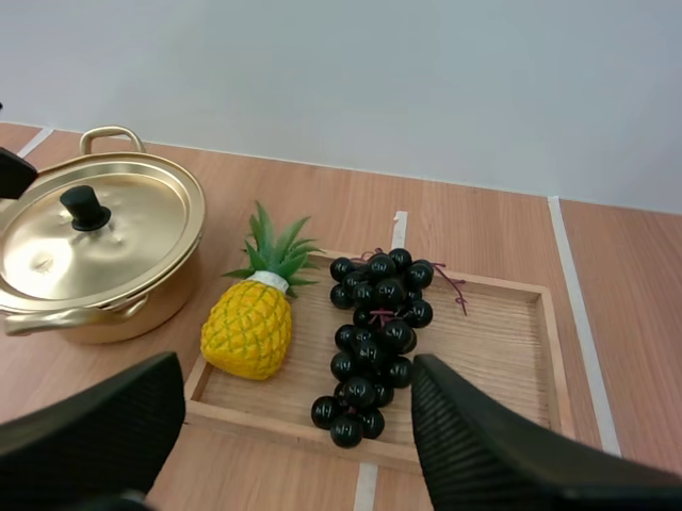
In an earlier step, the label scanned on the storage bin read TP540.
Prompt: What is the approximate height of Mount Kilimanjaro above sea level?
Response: About 5,895 metres

Prompt: Which one is closer up, point column 256, row 170 or the pineapple at column 250, row 329?
Response: the pineapple at column 250, row 329

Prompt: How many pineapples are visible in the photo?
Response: One

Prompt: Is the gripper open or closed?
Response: Open

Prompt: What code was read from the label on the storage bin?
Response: The code read from the storage bin label was TP540.

Prompt: please estimate depth for the pot at column 101, row 250
Response: 11.6 inches

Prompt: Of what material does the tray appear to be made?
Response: Wood

Prompt: Give an estimate of the distance between the pot at column 101, row 250 and the tray at column 496, row 357.
Response: 12.0 inches

